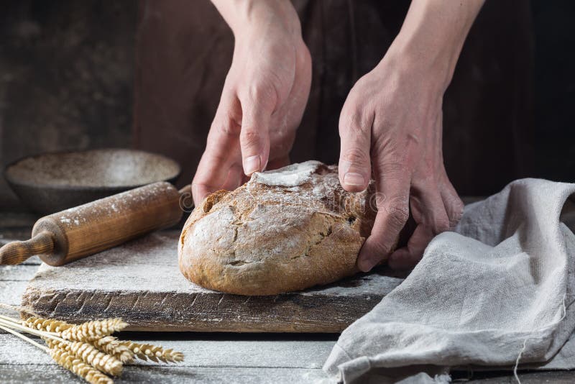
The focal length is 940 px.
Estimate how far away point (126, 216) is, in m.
0.941
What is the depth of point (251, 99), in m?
0.935
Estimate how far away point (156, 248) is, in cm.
94.4
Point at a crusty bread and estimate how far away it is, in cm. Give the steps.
Pixel: (277, 233)
Edges: (180, 256), (372, 208)
Span in pixels = √((372 - 180)² + (256 - 208)²) = 198 px
Actual span ≈ 17.5 cm
Distance from the camera = focal length × actual span / span in pixels = 940 × 17.5 / 198 = 83.1 cm
